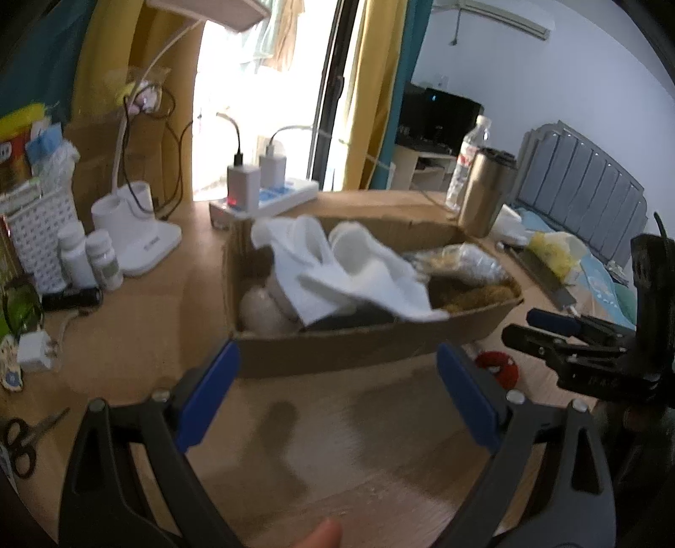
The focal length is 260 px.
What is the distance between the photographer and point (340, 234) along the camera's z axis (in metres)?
0.215

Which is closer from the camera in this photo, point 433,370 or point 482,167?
point 433,370

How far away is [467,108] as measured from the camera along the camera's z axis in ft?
4.505

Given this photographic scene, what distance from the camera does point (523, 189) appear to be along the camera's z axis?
1.623 metres

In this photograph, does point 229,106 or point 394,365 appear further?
point 229,106

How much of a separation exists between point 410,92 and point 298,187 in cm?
148.6

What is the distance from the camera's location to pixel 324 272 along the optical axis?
179 millimetres

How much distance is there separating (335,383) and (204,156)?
6.220 ft

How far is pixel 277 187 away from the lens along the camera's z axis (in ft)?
1.288

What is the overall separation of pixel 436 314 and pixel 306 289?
8.2 cm

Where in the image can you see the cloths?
[350,270]

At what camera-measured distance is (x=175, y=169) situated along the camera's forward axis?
0.342 metres

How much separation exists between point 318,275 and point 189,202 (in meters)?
0.338

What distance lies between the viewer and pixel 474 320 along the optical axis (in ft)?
0.608

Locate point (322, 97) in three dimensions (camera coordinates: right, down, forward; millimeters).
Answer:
(-64, -835, 1023)

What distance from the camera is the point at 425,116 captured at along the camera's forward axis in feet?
5.069

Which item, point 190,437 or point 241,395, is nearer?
point 190,437

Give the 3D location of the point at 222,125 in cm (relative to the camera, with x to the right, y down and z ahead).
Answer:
(-77.5, -101.4, 145.1)
